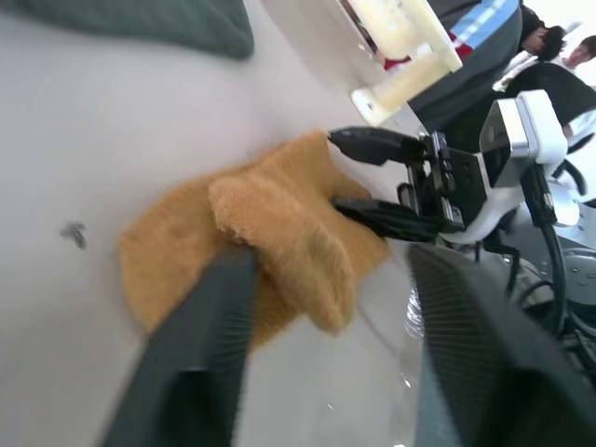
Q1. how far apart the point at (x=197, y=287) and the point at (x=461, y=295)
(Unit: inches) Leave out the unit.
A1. 2.3

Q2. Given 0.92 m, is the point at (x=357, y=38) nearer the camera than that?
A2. yes

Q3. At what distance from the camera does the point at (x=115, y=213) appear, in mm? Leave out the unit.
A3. 130

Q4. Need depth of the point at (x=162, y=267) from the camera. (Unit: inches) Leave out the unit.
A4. 4.7

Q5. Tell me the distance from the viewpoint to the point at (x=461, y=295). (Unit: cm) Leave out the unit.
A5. 7.5

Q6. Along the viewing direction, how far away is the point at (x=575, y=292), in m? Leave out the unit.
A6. 0.283

